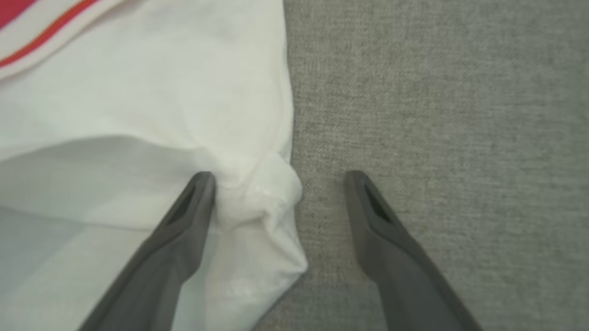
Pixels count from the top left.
The point at x=343, y=109 — depth?
1. 1053 millimetres
2. 104 millimetres
3. 226 millimetres
4. 487 millimetres
Answer:
2
Out of the point at x=132, y=324 and the point at x=240, y=192, which is closer in?
1. the point at x=132, y=324
2. the point at x=240, y=192
Answer:
1
How much distance separates the camera from the point at x=452, y=104?
1. 104 millimetres
2. 63 millimetres
Answer:
1
What's the distance to the point at x=125, y=121 from the camera position?
1. 177 millimetres
2. 585 millimetres
3. 321 millimetres
4. 97 millimetres
Answer:
4
Distance, the point at x=452, y=104 to the point at x=495, y=144? Roughly is fine.
Answer:
17 millimetres.
how about the point at x=122, y=49, is it farther than 57 millimetres from the camera
1. No
2. Yes
Answer:
2
